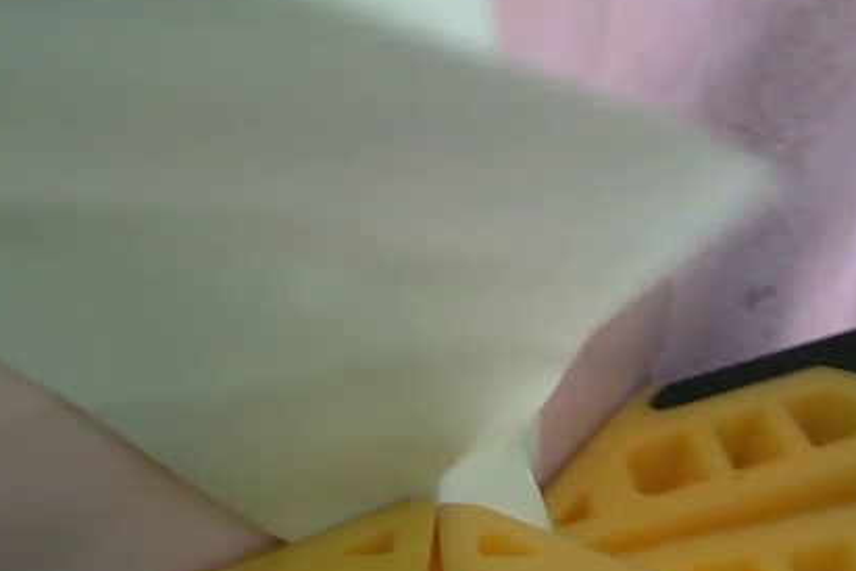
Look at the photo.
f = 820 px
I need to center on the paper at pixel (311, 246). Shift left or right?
Left
